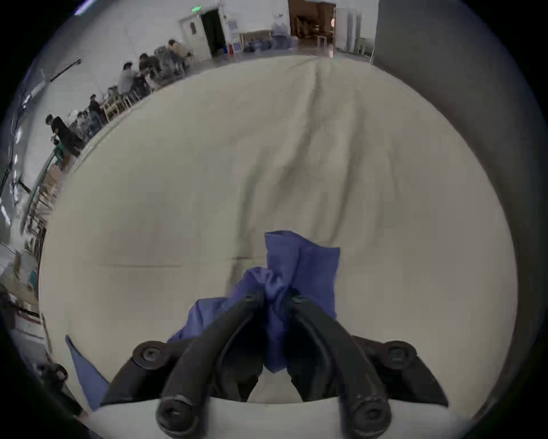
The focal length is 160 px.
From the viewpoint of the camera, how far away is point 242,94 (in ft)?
1.014

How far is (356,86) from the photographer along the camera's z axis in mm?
314

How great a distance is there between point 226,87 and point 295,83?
17.8 centimetres

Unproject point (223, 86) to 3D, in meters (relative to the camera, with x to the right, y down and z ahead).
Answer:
(-0.136, -0.359, 0.326)

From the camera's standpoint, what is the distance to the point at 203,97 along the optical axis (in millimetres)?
316

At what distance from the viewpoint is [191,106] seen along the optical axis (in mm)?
312

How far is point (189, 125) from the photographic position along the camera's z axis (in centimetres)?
31.0

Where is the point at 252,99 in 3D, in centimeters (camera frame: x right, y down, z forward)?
(-5.1, -28.1, 30.9)

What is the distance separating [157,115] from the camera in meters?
0.331

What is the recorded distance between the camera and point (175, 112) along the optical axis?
315 millimetres

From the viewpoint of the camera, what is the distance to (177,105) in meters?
0.329

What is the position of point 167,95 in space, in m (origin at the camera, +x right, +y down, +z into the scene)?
(-0.393, -0.460, 0.394)

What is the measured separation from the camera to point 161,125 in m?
0.308
